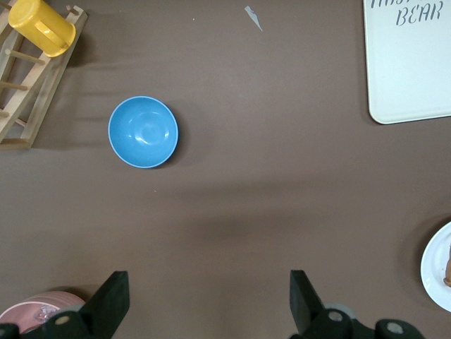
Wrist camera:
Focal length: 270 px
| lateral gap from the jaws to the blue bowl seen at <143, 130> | 6.3 inches left |
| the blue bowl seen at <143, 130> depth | 21.7 inches |
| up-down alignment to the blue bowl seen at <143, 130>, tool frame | 4.5 inches up |
